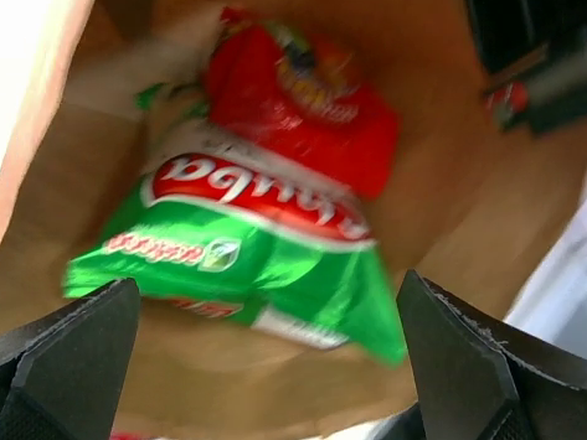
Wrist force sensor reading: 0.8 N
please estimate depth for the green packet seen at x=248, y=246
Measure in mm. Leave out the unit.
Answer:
256
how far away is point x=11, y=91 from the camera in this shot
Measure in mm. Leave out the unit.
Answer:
388
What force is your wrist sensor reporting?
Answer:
0.8 N
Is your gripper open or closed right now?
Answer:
My gripper is open.
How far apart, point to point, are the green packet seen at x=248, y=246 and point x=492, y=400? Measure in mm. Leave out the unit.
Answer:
180
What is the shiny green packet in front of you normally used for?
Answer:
Holding a packaged product
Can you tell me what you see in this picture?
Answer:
A shiny green packet with a red label and a crumpled red packet lie on a brown surface, with two dark gripper fingers at the lower edges and a blurry black object at the upper right.
